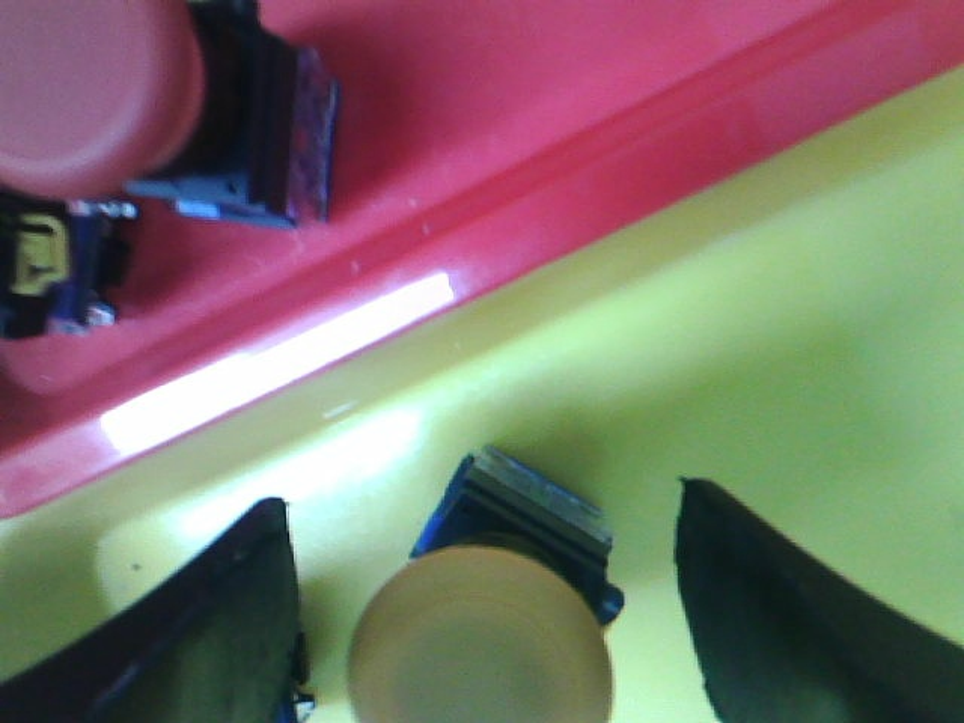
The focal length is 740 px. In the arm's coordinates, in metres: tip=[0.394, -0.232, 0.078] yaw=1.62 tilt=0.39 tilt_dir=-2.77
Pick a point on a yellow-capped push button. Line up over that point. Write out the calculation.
Yellow-capped push button: pixel (485, 671)
Where the gripper would land: (495, 547)
Gap right in the picture ≈ 0.000 m
Gap up in the picture ≈ -0.012 m
Picture right, in the arm's axes = (cos(yaw), sin(yaw)) = (cos(1.62), sin(1.62)) = (-0.049, 0.999)
Picture up, in the arm's axes = (-sin(yaw), cos(yaw)) = (-0.999, -0.049)
Move = gap right × picture right + gap up × picture up = 0.000 × (-0.049, 0.999) + (-0.012) × (-0.999, -0.049) = (0.012, 0.001) m
New position = tip + move = (0.394, -0.232) + (0.012, 0.001) = (0.406, -0.231) m
Distance to move = √(0.012² + 0.001²) = 0.012 m
Lined up before the move (within 0.02 m)? 0.012 < 0.02, so yes
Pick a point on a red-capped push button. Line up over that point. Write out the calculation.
Red-capped push button: pixel (89, 83)
Where the gripper would land: (495, 547)
Gap right in the picture ≈ -0.049 m
Gap up in the picture ≈ 0.067 m
Picture right, in the arm's axes = (cos(yaw), sin(yaw)) = (cos(1.62), sin(1.62)) = (-0.049, 0.999)
Picture up, in the arm's axes = (-sin(yaw), cos(yaw)) = (-0.999, -0.049)
Move = gap right × picture right + gap up × picture up = -0.049 × (-0.049, 0.999) + 0.067 × (-0.999, -0.049) = (-0.065, -0.052) m
New position = tip + move = (0.394, -0.232) + (-0.065, -0.052) = (0.329, -0.284) m
Distance to move = √((-0.065)² + (-0.052)²) = 0.083 m
Lined up before the move (within 0.02 m)? 0.083 ≥ 0.02, so no
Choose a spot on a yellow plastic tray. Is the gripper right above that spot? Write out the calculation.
Yellow plastic tray: pixel (785, 333)
Where the gripper would land: (495, 547)
Gap right in the picture ≈ 0.060 m
Gap up in the picture ≈ 0.033 m
Picture right, in the arm's axes = (cos(yaw), sin(yaw)) = (cos(1.62), sin(1.62)) = (-0.049, 0.999)
Picture up, in the arm's axes = (-sin(yaw), cos(yaw)) = (-0.999, -0.049)
Move = gap right × picture right + gap up × picture up = 0.060 × (-0.049, 0.999) + 0.033 × (-0.999, -0.049) = (-0.036, 0.058) m
New position = tip + move = (0.394, -0.232) + (-0.036, 0.058) = (0.358, -0.174) m
Distance to move = √((-0.036)² + 0.058²) = 0.068 m
Lined up (within 0.02 m)? 0.068 ≥ 0.02, so no
